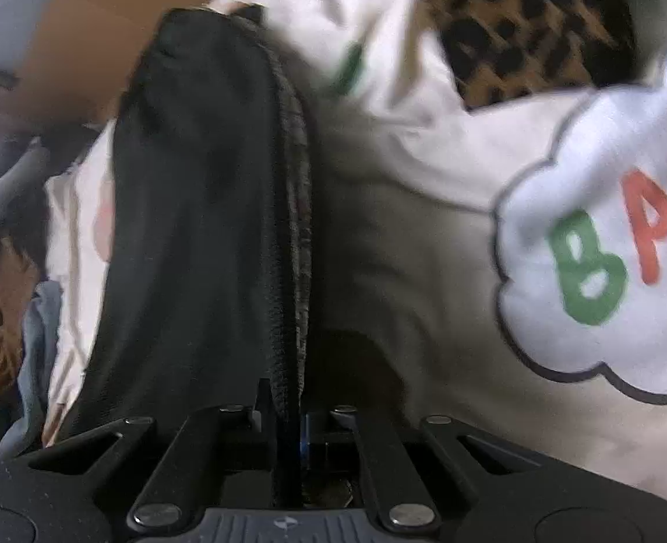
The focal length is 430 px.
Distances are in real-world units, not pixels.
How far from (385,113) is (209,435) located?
0.655 ft

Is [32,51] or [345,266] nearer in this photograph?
[345,266]

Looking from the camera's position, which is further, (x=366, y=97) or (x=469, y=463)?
(x=366, y=97)

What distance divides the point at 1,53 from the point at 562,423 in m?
1.02

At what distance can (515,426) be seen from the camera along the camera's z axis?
0.15 metres

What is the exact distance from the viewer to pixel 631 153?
0.14 metres

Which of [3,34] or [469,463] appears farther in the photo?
[3,34]

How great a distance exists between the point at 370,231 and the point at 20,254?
30.14 inches

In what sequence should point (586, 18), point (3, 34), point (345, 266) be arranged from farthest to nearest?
point (3, 34)
point (345, 266)
point (586, 18)

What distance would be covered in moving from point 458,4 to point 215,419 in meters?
0.20

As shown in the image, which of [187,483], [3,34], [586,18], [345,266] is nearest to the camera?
[187,483]

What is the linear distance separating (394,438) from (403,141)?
0.17m

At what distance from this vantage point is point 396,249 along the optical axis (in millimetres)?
211

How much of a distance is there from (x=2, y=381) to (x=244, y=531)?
76.6cm

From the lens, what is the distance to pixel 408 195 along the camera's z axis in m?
0.21

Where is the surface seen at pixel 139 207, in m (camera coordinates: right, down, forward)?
(-0.179, -0.061, 0.368)

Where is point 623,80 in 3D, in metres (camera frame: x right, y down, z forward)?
(0.126, -0.081, 0.139)

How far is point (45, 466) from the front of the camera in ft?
0.19

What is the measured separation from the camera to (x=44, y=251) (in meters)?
0.68

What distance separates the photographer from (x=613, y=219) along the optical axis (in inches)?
5.63

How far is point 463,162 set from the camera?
19.3cm

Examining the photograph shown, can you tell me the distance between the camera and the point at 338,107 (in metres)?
0.26

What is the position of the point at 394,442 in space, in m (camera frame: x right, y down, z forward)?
(0.013, 0.033, 0.080)
